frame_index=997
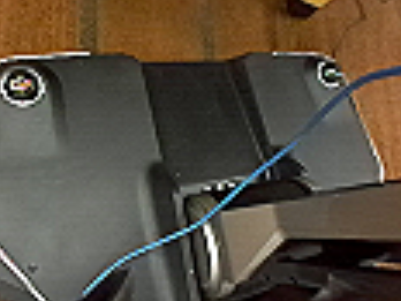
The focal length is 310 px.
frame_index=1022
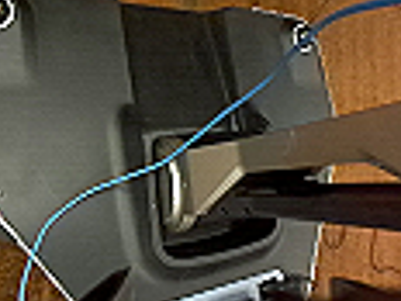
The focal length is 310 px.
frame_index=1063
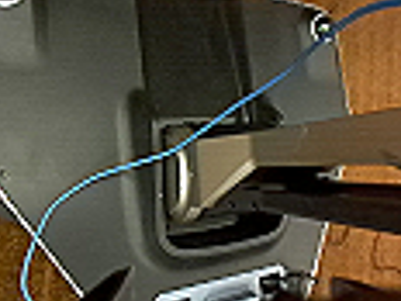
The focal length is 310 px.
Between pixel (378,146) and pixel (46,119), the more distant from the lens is pixel (46,119).
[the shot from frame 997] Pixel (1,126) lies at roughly 384 millimetres from the camera.
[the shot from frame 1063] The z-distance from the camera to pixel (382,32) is 1138 millimetres.
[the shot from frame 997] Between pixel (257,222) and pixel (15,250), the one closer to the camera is pixel (257,222).
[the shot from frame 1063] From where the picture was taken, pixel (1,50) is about 360 millimetres away.
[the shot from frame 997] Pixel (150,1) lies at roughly 828 millimetres from the camera.
